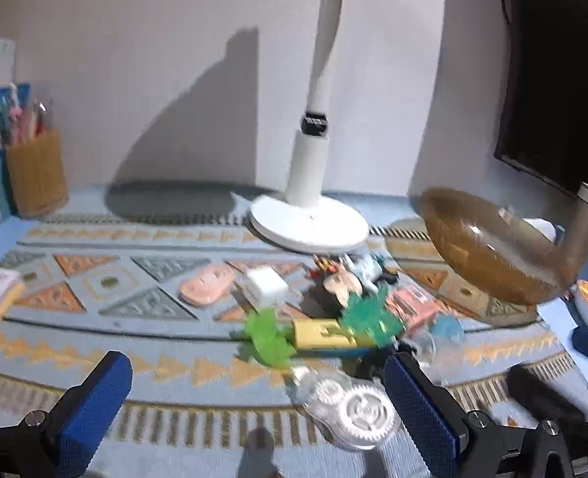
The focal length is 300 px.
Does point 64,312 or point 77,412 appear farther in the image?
point 64,312

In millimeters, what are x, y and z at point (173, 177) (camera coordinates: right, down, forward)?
(-186, -101, 443)

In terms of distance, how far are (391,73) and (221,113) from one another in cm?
27.2

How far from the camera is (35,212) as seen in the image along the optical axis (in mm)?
320

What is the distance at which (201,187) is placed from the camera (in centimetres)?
45.6

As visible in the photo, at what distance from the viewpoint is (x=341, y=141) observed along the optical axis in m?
0.458

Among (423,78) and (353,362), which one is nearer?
(353,362)

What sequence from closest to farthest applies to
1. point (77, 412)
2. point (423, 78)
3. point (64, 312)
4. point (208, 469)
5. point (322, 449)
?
1. point (77, 412)
2. point (208, 469)
3. point (322, 449)
4. point (64, 312)
5. point (423, 78)

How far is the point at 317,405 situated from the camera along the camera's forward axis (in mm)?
167

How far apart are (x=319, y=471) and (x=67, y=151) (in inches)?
21.04

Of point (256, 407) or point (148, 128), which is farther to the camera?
point (148, 128)

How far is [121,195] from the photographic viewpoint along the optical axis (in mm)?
410

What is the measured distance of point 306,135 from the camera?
372mm

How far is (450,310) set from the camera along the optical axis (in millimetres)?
293

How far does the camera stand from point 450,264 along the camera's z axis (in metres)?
0.333

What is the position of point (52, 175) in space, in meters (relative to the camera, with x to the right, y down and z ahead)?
(-0.346, -0.104, 0.330)

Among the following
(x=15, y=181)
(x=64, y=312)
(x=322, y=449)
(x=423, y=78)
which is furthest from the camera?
(x=423, y=78)

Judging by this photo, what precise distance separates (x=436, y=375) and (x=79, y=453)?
0.245 m

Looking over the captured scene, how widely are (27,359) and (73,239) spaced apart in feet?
0.616

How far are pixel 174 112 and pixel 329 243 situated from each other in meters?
0.294

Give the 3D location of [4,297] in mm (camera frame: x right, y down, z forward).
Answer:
(-259, 46, 174)

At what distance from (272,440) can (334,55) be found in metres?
0.400

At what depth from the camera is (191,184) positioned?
0.453 meters
